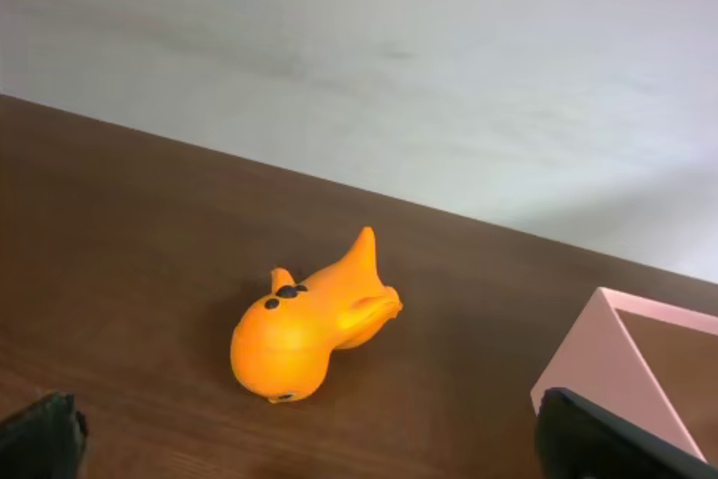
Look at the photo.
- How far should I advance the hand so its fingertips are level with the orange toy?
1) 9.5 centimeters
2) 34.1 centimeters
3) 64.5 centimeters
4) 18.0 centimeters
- 4
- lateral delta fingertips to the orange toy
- 0.6 centimeters to the right
